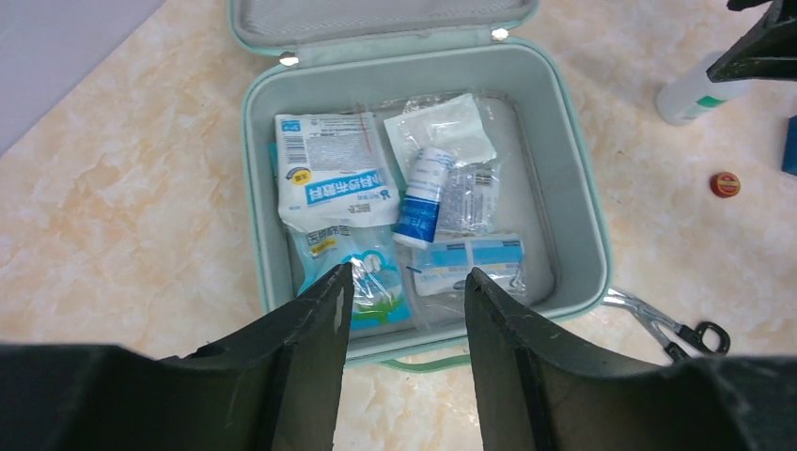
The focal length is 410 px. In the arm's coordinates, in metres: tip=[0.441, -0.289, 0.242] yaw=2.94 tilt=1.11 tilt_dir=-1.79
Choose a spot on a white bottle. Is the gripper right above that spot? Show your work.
White bottle: pixel (693, 94)
Spot straight below the gripper: (395, 304)
Error right in the image ≈ 0.278 m
Error up in the image ≈ 0.194 m
Image right, in the arm's axes = (cos(yaw), sin(yaw)) = (cos(2.94), sin(2.94)) = (-0.980, 0.200)
Image up, in the arm's axes = (-sin(yaw), cos(yaw)) = (-0.200, -0.980)
Move = error right × image right + error up × image up = 0.278 × (-0.980, 0.200) + 0.194 × (-0.200, -0.980) = (-0.311, -0.135) m
New position = tip + move = (0.441, -0.289) + (-0.311, -0.135) = (0.130, -0.424) m
Distance to move = √((-0.311)² + (-0.135)²) = 0.339 m
Lined up (within 0.02 m)? 0.339 ≥ 0.02, so no
